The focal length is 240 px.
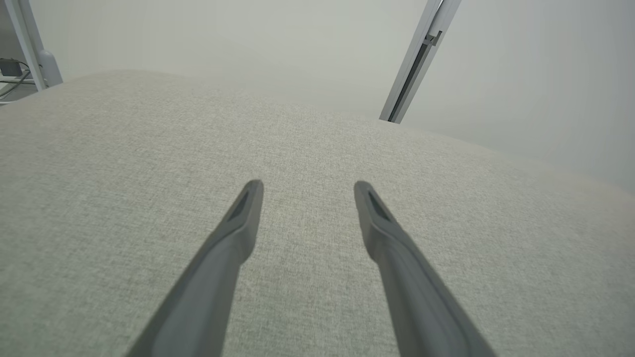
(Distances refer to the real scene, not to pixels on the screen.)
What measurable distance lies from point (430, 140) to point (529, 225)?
0.582 feet

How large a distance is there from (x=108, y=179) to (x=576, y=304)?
0.389m

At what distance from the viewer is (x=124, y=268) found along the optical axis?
0.458 feet

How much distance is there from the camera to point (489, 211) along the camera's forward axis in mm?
253

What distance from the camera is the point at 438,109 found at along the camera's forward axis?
70.7 cm

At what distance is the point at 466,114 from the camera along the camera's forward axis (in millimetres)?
707

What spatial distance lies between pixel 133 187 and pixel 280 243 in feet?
0.403

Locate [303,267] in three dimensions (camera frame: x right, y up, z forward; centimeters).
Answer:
(-0.9, -6.5, 16.4)

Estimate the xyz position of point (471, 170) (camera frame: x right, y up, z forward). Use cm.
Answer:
(20.2, 0.1, 31.7)

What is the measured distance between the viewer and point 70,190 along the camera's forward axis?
0.172 metres

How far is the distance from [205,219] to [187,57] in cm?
64.0

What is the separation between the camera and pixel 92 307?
12.2cm

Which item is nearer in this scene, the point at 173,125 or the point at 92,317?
the point at 92,317

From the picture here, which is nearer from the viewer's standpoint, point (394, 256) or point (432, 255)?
point (394, 256)

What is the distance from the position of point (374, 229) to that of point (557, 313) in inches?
8.32

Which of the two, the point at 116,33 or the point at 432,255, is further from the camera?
the point at 116,33

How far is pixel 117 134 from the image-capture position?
0.233 metres

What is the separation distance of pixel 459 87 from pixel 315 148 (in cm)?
58.8

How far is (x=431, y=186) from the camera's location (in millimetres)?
266

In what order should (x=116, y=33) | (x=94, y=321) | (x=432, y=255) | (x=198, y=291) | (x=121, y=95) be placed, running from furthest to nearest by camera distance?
(x=116, y=33) > (x=121, y=95) > (x=432, y=255) > (x=94, y=321) > (x=198, y=291)

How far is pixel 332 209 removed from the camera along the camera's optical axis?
0.684 ft

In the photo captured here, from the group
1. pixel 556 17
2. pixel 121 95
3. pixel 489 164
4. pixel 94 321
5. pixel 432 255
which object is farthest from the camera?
pixel 556 17

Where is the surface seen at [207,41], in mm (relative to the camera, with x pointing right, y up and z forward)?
(-282, 335, 621)
